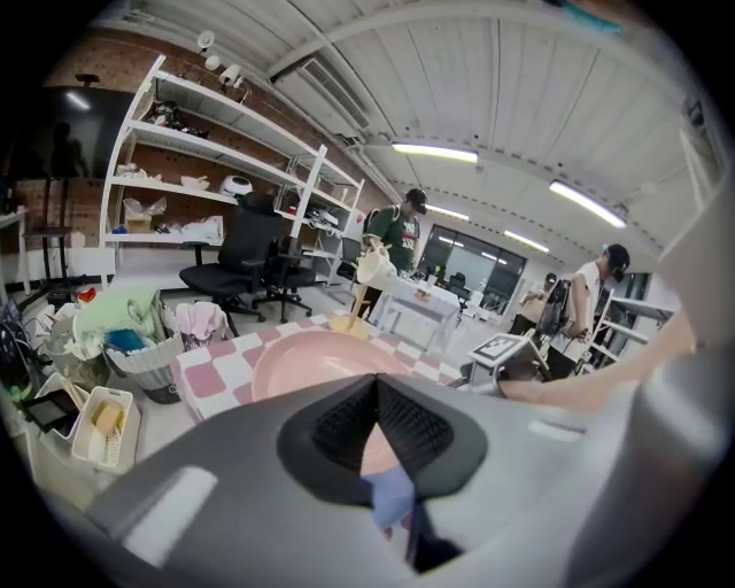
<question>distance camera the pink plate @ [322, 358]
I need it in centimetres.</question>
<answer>27.9 centimetres.</answer>
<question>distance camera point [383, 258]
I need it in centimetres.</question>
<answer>49.1 centimetres.</answer>
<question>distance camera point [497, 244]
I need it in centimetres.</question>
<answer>460.3 centimetres.</answer>
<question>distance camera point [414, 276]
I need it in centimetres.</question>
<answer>152.9 centimetres.</answer>
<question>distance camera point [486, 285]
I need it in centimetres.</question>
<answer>490.1 centimetres.</answer>
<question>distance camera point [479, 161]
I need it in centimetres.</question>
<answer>183.0 centimetres.</answer>
